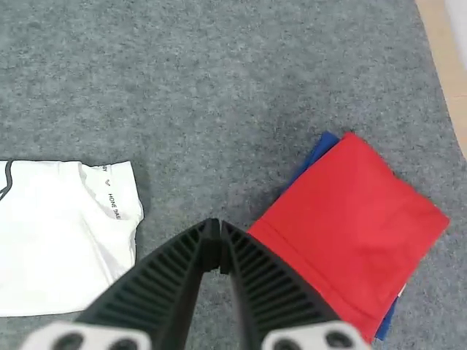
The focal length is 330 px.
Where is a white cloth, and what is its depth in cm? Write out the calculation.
Pixel: (70, 214)
Edge pixels: (71, 162), (71, 310)
Apparent size = 310 - 162 = 148 px
True size ≈ 13.3 cm
Distance = focal length · true size / apparent size = 330 · 13.3 / 148 = 29.7 cm
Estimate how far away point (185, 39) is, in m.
0.370
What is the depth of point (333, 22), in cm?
41.7
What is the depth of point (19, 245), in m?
0.290
